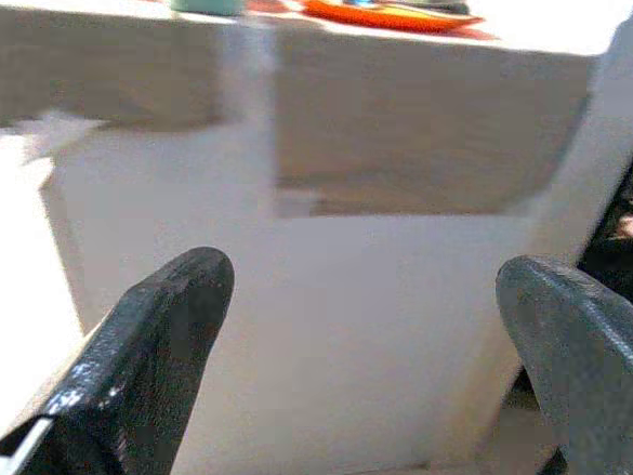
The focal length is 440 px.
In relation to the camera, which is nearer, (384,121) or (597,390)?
(597,390)

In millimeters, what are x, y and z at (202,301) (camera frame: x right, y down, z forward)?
(-22, 13, 88)

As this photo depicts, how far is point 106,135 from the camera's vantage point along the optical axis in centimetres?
37.1

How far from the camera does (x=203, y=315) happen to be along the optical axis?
0.088m

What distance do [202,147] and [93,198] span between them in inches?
4.51

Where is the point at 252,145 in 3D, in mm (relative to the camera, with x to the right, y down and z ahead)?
(-58, -84, 400)

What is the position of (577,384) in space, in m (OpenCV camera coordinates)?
(0.044, 0.025, 0.073)

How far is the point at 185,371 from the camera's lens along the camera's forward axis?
0.078 metres

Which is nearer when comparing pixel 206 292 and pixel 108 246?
pixel 206 292

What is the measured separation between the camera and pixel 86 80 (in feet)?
1.078

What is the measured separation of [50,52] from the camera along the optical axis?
0.313m

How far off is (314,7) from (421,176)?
0.192 metres

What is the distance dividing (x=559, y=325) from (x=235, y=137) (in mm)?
352

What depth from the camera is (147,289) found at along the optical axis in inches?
3.03

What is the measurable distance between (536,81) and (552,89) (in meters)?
0.022

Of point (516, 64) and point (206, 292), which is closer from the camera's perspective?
point (206, 292)

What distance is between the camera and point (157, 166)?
15.59 inches

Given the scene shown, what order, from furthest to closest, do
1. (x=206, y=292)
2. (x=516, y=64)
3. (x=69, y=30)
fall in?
(x=516, y=64), (x=69, y=30), (x=206, y=292)

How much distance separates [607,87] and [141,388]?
50.7cm

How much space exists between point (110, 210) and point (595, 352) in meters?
0.428

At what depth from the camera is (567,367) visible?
75mm

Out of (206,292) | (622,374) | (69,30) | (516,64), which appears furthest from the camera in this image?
(516,64)

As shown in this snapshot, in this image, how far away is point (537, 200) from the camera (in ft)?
1.662
